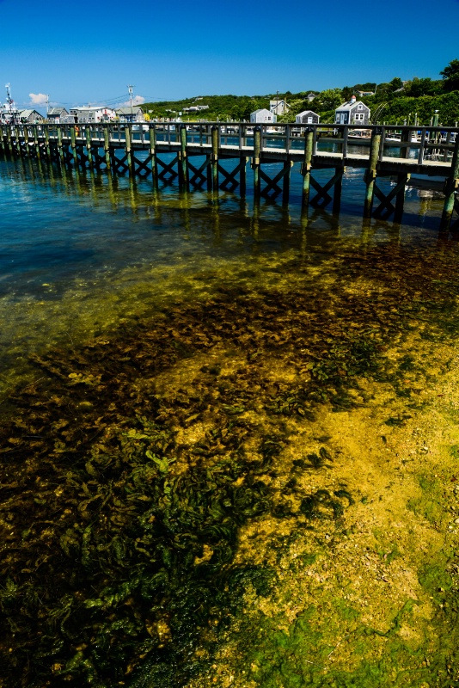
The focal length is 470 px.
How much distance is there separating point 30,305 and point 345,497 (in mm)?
8567

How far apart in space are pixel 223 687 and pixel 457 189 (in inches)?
664

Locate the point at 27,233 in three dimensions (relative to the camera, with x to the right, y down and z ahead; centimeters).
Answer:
(-790, -431, 1828)

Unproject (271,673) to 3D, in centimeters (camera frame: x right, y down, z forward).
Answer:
(31, 243, 346)

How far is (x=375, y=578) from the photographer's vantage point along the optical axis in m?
4.15

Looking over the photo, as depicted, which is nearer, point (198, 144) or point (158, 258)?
point (158, 258)

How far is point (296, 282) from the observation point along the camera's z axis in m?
12.1

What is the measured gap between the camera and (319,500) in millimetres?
5062

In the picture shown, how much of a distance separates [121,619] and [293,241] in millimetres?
13941

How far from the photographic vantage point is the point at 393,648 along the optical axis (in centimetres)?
359

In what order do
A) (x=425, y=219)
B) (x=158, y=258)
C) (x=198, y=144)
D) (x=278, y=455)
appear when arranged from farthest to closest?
(x=198, y=144), (x=425, y=219), (x=158, y=258), (x=278, y=455)

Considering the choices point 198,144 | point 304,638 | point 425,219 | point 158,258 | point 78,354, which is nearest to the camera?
point 304,638

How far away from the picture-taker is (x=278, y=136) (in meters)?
21.1

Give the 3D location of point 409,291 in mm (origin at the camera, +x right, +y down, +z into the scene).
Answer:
(4349, -1277, 11320)

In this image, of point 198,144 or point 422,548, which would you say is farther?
point 198,144

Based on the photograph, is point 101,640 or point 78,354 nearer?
point 101,640

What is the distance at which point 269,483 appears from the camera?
211 inches

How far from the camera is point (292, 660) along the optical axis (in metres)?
3.53

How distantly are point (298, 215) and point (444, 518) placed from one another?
56.8 ft

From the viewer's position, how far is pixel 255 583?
164 inches

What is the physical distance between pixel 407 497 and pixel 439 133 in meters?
37.0

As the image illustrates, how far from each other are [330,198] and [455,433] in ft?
59.5

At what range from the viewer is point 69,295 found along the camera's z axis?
11.4m
